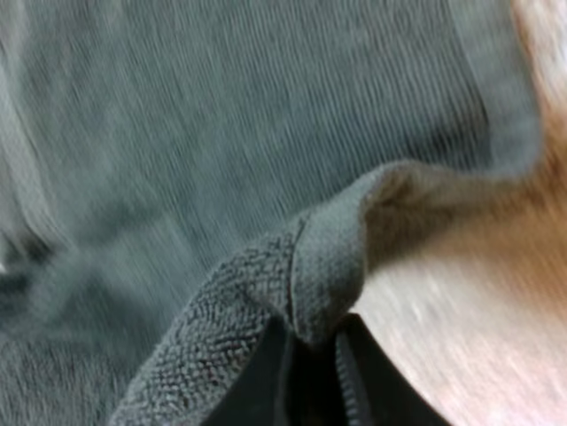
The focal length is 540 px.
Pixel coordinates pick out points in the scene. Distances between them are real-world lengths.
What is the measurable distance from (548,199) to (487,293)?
0.041m

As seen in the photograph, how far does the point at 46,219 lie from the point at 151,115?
0.055 meters

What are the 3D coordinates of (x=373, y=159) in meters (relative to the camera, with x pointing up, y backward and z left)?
(0.015, -0.134, -0.021)

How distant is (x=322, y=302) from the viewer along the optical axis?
83mm

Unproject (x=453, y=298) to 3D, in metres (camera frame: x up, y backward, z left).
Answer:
(-0.019, -0.134, -0.040)

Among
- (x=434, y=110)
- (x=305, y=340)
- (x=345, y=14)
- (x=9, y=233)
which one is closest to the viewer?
(x=305, y=340)

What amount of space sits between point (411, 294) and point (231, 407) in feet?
0.293

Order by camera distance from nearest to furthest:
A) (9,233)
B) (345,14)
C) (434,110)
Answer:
(434,110), (345,14), (9,233)

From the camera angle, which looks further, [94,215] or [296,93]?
[94,215]

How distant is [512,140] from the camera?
122 mm

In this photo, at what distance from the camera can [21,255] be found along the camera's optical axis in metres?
0.218

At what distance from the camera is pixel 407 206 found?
125 mm

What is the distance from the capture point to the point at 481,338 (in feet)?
0.512

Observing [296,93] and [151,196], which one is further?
[151,196]

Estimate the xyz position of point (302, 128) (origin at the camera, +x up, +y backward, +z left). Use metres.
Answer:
(0.024, -0.139, -0.003)

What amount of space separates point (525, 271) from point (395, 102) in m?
0.051

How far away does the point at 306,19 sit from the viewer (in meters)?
0.169

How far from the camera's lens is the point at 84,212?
190 mm

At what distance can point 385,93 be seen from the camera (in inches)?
5.06

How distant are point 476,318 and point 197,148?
91 mm

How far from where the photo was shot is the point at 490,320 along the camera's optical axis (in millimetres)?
142

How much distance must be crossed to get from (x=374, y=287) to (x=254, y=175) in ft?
0.148

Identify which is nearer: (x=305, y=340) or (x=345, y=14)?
(x=305, y=340)
